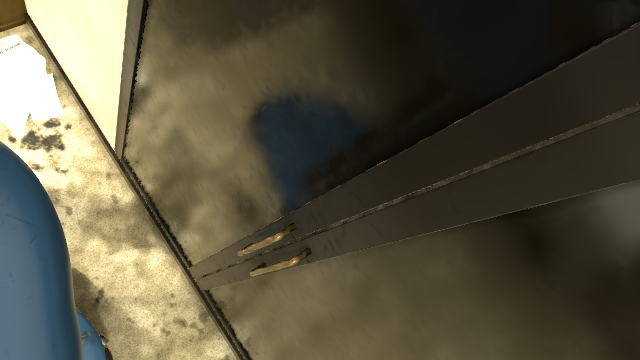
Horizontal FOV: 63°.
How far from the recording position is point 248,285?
1.328 metres

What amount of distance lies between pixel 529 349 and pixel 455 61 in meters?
0.318

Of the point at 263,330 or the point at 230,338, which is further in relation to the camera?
the point at 230,338

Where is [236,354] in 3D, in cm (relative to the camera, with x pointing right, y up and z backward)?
(-29.9, -62.4, -186.4)

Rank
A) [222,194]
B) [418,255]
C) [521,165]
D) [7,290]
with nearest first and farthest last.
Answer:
[521,165], [7,290], [418,255], [222,194]

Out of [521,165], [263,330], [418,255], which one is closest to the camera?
[521,165]

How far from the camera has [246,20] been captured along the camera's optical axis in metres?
0.674

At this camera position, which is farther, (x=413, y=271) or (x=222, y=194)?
(x=222, y=194)

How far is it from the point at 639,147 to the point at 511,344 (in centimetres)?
30.4

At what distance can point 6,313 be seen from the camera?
46.7cm

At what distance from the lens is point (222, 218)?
1.213 metres

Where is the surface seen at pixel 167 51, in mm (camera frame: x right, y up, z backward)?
(-280, 236, -957)

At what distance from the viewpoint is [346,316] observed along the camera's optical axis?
90.6 centimetres

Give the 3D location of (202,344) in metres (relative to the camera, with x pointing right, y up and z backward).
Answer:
(-0.422, -0.591, -1.872)

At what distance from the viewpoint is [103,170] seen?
74.14 inches

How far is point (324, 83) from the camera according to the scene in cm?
60.4

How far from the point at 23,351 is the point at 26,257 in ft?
0.275

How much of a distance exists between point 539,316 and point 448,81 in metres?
0.249

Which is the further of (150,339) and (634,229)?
(150,339)

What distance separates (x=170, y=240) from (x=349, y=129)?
1.382 m

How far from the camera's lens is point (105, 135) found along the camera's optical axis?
72.51 inches

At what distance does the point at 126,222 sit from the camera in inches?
73.67

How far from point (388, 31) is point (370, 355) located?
2.023 feet
